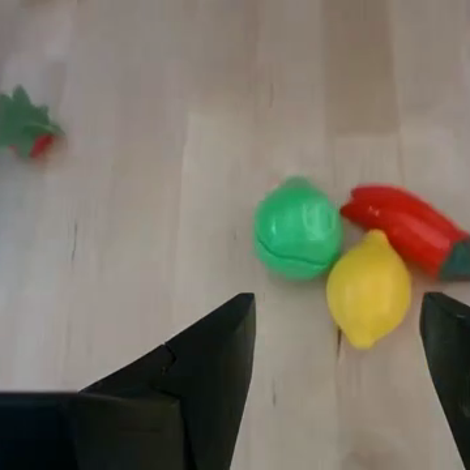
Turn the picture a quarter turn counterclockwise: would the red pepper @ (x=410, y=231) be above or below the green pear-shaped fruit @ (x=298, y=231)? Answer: above
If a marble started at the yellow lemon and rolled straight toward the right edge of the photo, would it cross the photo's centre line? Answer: no
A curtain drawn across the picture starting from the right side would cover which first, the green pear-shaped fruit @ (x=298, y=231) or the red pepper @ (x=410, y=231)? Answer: the red pepper
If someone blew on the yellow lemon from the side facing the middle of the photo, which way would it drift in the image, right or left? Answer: right
